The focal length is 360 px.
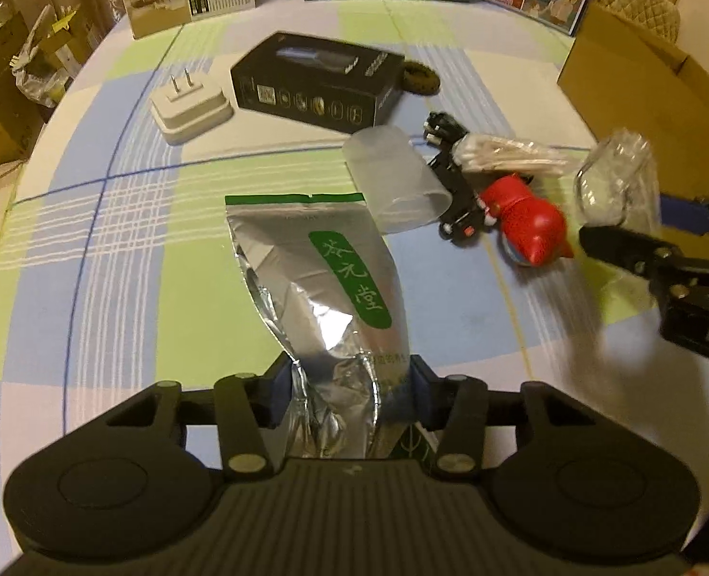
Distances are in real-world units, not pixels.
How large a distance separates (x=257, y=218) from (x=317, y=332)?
6.4cm

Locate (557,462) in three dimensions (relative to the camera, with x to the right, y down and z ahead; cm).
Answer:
(4.0, 3.4, 5.6)

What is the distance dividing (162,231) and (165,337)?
0.257 feet

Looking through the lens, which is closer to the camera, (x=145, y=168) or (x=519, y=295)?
(x=519, y=295)

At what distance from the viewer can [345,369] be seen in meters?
0.130

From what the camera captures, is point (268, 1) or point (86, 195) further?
point (268, 1)

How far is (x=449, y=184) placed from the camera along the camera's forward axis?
22.7 cm

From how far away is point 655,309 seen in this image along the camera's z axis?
0.710 ft

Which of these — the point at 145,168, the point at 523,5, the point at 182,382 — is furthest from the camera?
the point at 523,5

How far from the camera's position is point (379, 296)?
0.148 m

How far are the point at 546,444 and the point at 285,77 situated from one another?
0.893 ft

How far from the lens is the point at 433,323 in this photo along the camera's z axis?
206 millimetres

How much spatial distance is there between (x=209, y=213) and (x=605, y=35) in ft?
1.357

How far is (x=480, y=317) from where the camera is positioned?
208mm

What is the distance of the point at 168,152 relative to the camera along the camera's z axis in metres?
0.252

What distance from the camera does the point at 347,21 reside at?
35.8 cm

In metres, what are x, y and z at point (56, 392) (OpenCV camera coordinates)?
(-0.193, 0.070, 0.165)

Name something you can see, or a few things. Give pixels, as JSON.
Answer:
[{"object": "tangled black cable", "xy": [451, 181]}]
